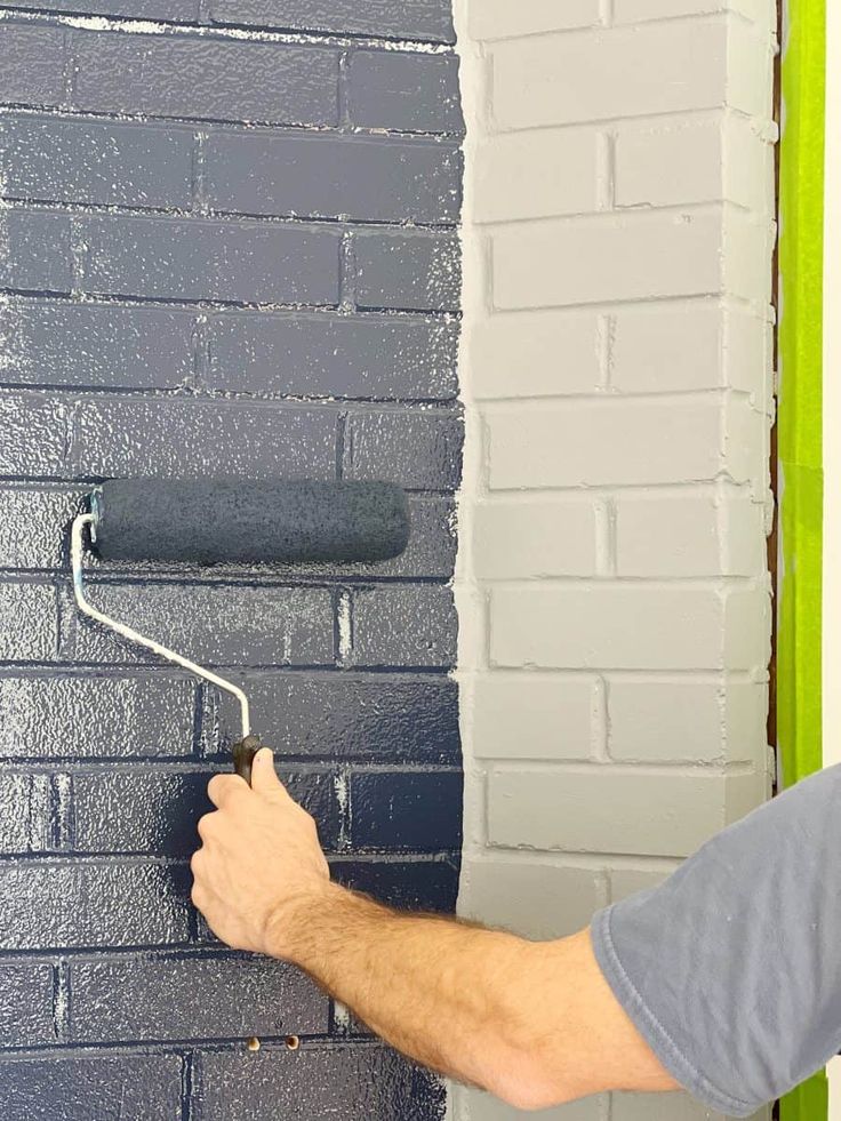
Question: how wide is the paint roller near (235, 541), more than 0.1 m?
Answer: Yes

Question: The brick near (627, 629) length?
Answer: 0.20 m

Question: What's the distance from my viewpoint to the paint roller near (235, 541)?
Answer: 1.45 m

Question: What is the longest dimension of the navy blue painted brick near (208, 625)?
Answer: 0.19 m

